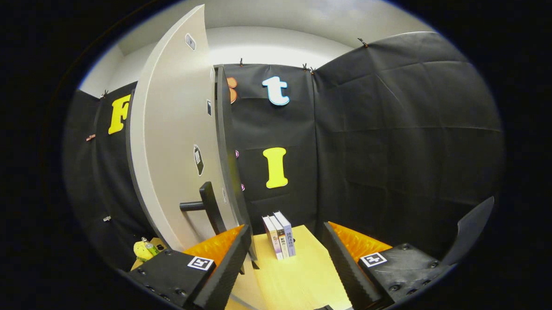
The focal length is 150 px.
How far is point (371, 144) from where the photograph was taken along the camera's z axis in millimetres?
750

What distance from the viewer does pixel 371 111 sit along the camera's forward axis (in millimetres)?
717

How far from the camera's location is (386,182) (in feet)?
2.191

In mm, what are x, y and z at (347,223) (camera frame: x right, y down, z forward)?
(518, 581, 939)

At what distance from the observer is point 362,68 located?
2.249 feet

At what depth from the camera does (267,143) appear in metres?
1.023

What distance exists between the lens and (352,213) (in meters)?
0.899

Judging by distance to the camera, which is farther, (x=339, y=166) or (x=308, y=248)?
(x=339, y=166)

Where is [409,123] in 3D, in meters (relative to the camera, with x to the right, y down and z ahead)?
(0.644, -0.192, 0.521)

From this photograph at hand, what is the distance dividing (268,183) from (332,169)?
0.476 meters

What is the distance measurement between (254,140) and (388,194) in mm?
906

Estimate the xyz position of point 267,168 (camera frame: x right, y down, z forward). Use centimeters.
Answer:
(-5.6, 10.1, 103.4)

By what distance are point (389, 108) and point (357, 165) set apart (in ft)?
1.480

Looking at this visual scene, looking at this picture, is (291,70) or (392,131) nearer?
(392,131)

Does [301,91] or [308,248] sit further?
[301,91]

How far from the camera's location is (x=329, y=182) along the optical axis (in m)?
1.082

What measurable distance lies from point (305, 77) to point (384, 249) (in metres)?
1.284

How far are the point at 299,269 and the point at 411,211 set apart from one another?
657 mm

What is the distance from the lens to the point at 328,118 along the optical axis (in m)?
1.040

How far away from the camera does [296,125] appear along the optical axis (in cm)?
107.5

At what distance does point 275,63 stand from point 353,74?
591 mm
